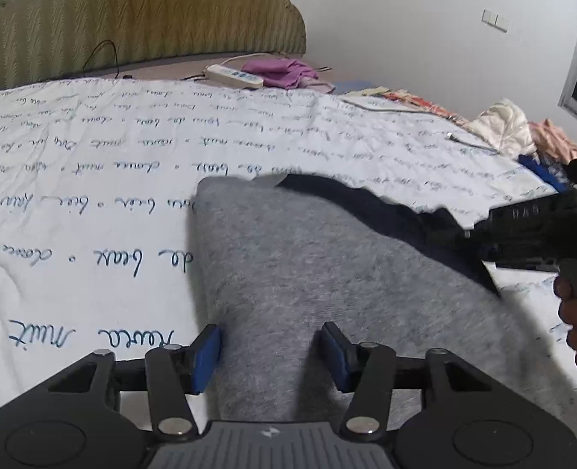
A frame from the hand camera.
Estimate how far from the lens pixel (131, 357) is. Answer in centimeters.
14.2
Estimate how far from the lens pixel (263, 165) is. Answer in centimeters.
34.4
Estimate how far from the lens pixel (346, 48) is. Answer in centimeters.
180.5
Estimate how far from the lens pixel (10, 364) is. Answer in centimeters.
11.0
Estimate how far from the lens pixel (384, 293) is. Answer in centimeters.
16.8
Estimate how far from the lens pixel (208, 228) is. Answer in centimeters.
19.9
